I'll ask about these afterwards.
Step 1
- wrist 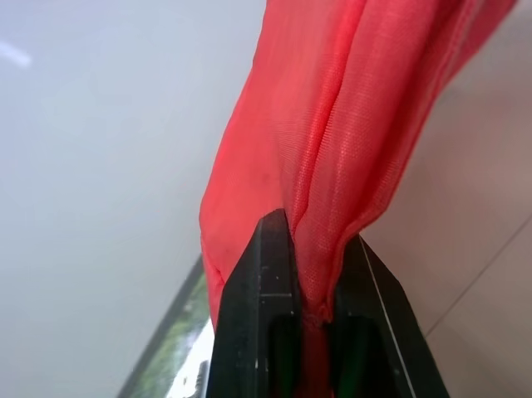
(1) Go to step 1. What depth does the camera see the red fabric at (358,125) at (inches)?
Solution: Approximately 2.4 inches.
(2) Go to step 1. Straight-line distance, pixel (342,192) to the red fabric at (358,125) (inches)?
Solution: Around 0.5 inches.
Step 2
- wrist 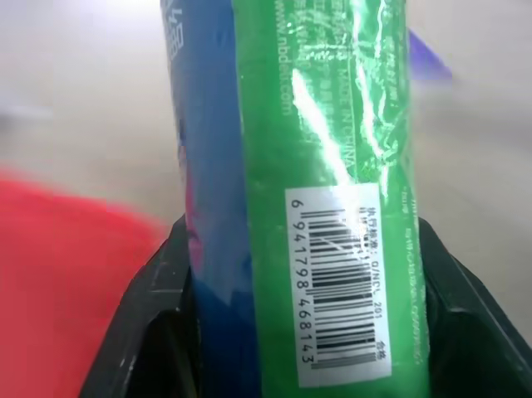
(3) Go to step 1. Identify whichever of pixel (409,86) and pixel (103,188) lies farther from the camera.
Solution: Pixel (103,188) lies farther out.
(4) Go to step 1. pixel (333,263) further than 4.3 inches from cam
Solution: nope
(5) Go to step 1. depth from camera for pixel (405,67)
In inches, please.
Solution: Somewhere near 2.3 inches.
